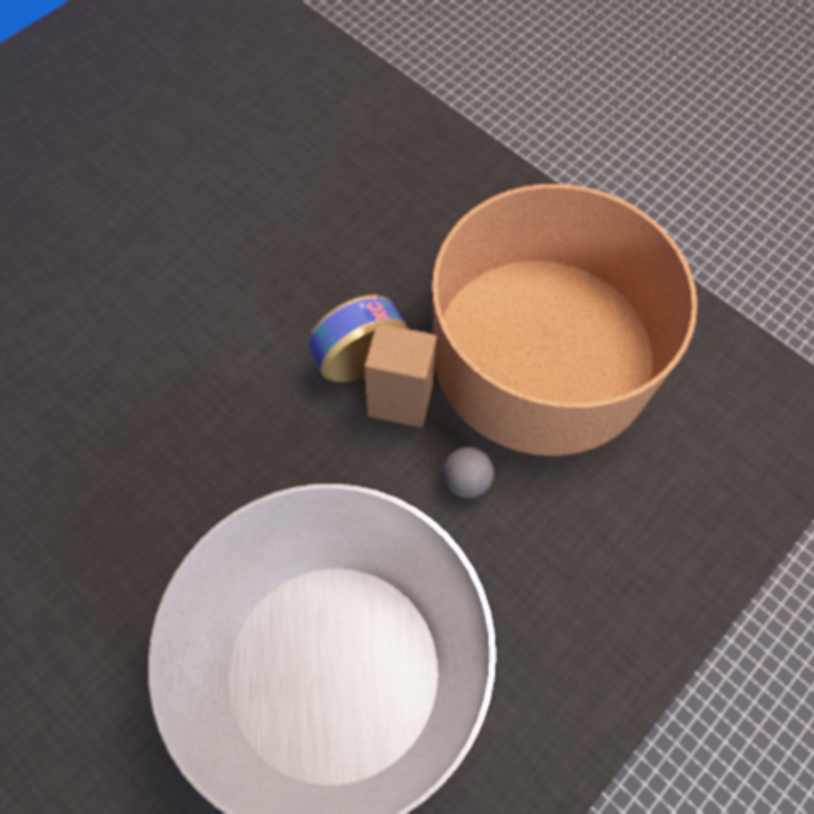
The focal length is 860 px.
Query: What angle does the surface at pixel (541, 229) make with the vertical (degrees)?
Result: 2
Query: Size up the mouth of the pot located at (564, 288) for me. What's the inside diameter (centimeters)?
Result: 21
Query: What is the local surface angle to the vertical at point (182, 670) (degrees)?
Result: 15
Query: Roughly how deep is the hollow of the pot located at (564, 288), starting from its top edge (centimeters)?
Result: 11
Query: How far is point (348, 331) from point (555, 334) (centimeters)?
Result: 21
